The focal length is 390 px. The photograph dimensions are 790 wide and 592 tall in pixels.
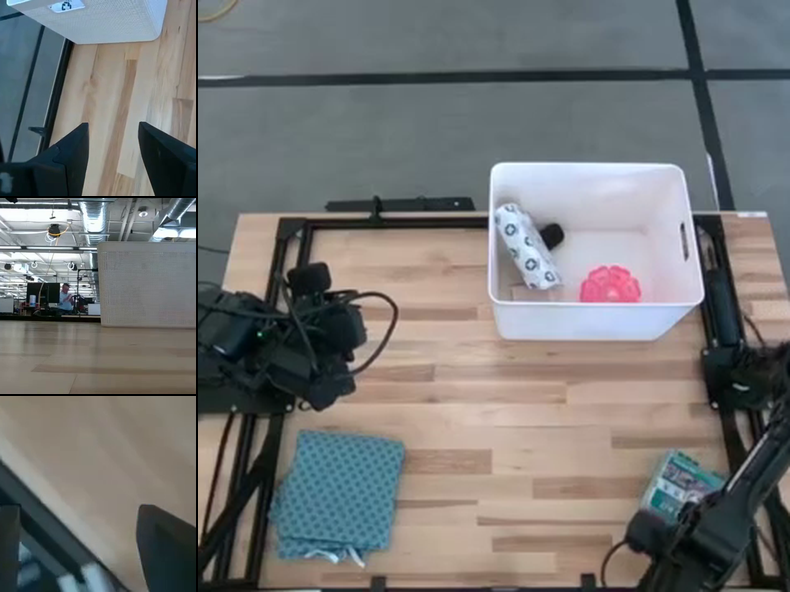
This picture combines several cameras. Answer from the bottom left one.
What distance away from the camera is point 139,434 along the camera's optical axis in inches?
5.48

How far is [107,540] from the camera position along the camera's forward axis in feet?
0.549

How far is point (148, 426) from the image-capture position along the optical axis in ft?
0.450

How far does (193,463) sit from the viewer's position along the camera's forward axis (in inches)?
5.71

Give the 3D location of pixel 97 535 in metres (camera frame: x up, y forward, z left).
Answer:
(-0.017, 0.166, 0.001)

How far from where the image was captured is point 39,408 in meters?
0.134

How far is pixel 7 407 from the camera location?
13.3 centimetres

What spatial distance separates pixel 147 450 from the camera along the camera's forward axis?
143mm

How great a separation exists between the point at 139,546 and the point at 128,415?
0.160 feet

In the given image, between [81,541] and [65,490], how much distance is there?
0.085 ft

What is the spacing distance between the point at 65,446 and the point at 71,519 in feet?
0.110

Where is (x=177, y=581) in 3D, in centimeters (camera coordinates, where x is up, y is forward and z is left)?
(-1.8, 8.6, -1.6)

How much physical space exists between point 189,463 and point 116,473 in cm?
2.6

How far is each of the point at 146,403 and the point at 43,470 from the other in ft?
0.150

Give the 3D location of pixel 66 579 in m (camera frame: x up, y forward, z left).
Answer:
(-0.037, 0.174, 0.015)

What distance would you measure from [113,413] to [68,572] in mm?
75

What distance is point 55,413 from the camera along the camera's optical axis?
0.135 meters

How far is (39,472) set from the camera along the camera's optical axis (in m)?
0.148
